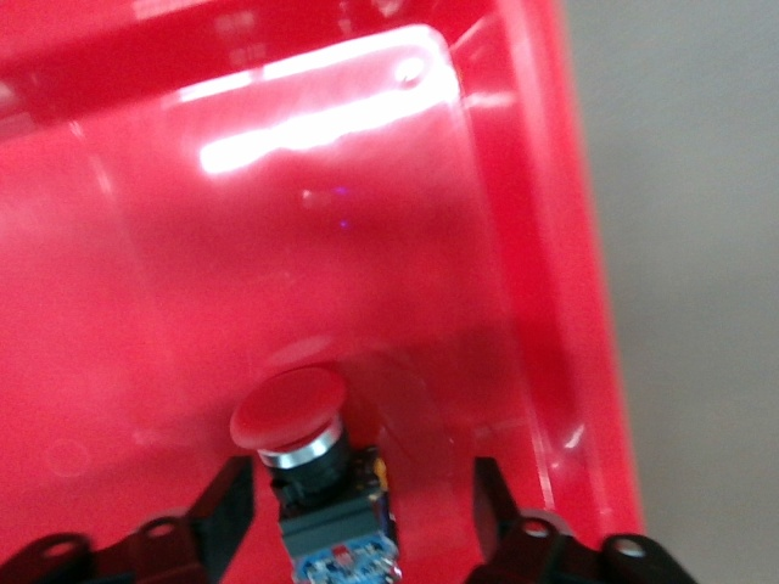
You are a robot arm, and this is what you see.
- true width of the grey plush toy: Can't see any grey plush toy
